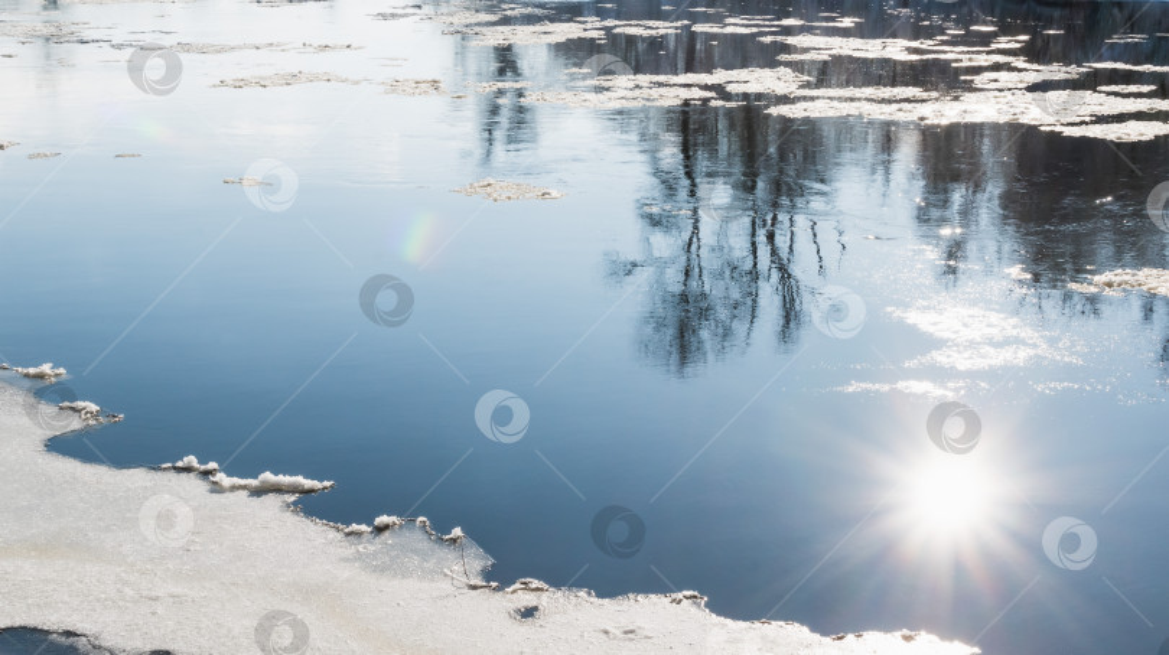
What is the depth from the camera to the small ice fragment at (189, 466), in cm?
773.0
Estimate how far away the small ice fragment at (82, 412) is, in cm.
867.2
